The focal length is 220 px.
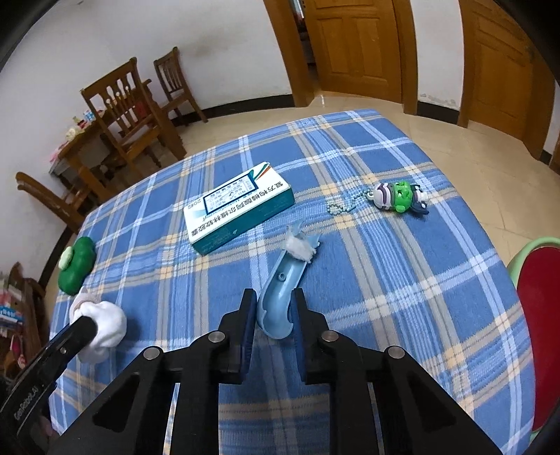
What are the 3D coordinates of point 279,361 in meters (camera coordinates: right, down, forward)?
(0.003, 0.070, 0.111)

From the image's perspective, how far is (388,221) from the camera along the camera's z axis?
0.142 metres

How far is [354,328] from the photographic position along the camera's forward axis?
0.110 meters

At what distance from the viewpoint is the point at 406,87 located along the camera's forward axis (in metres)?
1.051

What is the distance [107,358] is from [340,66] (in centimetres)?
213.7

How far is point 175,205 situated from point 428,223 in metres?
0.247

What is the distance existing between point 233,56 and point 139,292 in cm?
193.3

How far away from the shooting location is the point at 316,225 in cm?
15.7

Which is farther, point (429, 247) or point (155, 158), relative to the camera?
point (155, 158)

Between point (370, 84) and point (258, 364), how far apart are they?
199.7cm

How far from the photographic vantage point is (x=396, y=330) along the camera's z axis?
10.1 cm

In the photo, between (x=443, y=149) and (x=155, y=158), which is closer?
(x=443, y=149)

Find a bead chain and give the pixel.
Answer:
[398,197]

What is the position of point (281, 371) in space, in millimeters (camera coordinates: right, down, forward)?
(3, 75, 107)

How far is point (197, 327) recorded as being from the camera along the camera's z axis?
5.37 inches

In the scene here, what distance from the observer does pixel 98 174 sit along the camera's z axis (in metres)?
1.101

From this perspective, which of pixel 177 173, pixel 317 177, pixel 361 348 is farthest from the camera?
pixel 177 173

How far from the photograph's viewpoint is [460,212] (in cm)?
12.6
